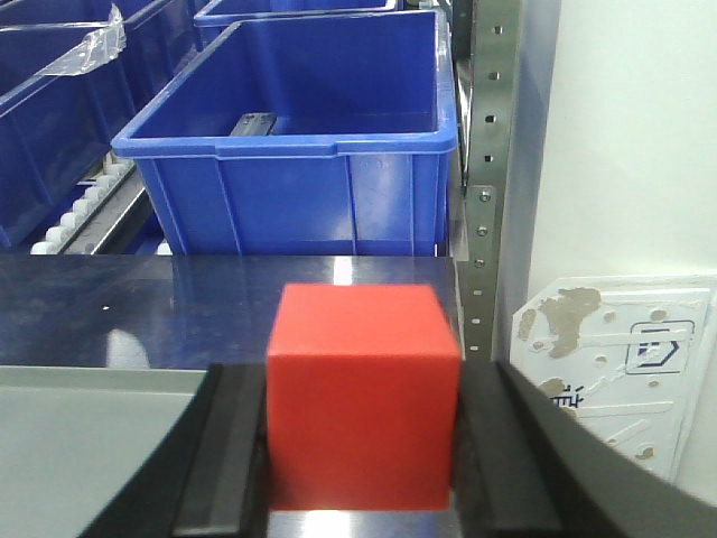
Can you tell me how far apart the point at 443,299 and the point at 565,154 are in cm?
34.9

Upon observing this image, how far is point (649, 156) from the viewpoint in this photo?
736 millimetres

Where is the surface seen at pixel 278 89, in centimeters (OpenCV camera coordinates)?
(-13.6, -28.1, 96.8)

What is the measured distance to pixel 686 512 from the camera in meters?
0.070

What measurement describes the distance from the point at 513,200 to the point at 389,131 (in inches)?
9.11

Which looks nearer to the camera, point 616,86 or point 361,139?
point 361,139

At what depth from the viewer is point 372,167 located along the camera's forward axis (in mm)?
546

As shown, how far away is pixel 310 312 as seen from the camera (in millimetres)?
101

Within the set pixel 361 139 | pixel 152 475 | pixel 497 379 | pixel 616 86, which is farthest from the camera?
pixel 616 86

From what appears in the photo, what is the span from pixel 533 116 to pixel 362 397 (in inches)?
29.68

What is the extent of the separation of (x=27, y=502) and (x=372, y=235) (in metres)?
0.378

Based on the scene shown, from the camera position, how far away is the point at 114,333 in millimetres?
501

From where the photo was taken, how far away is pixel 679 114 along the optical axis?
2.321ft

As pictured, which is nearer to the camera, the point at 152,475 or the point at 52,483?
the point at 152,475

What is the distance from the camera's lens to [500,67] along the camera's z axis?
2.018 feet

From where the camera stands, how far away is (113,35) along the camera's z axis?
0.813 meters

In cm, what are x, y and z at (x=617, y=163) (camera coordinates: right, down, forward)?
(34.4, -11.8, 74.3)
